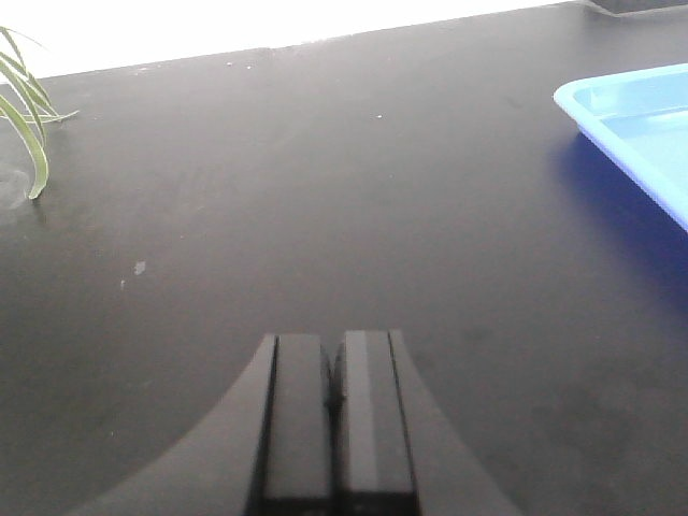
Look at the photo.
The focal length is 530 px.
### What depth does the camera see the point at [555, 438] at in cm? Use a full sentence.
The point at [555, 438] appears at a camera distance of 23.0 cm.

### What depth does the camera see the point at [481, 304] at in cm? Use a full sentence.
The point at [481, 304] appears at a camera distance of 29.8 cm.

### What depth does the camera see the point at [286, 424] at in cm? Use a full sentence.
The point at [286, 424] appears at a camera distance of 8.6 cm.

### What depth does the camera see the point at [419, 366] at in cm? Use a full sentence.
The point at [419, 366] appears at a camera distance of 27.0 cm.

